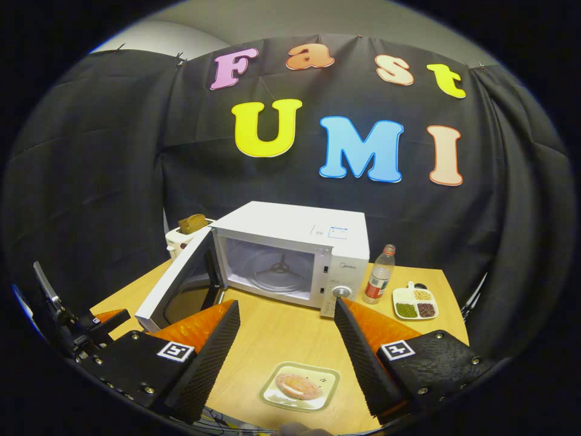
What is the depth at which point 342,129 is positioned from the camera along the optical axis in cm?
70.9

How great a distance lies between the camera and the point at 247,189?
0.892 m

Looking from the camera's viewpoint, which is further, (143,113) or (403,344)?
(143,113)

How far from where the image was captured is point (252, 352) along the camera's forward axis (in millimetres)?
350

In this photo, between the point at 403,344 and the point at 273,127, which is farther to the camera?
the point at 273,127

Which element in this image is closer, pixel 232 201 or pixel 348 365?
pixel 348 365

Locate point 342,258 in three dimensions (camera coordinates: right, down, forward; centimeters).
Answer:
(11.1, 9.6, 39.0)

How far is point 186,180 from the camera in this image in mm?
907

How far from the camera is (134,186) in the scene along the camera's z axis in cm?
78.2

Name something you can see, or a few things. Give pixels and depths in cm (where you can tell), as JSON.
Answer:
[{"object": "table", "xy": [285, 330], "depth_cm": 42.3}, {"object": "open microwave", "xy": [285, 257]}]

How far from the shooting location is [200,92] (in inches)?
30.39

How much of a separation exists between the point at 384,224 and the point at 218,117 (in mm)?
971

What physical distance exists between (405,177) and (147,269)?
1409 millimetres

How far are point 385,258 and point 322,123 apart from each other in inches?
25.27

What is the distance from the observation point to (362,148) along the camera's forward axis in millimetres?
709

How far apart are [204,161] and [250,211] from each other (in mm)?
491

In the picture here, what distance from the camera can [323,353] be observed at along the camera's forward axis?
351 millimetres

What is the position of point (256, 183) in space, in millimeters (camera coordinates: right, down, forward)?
(-154, -180, 872)
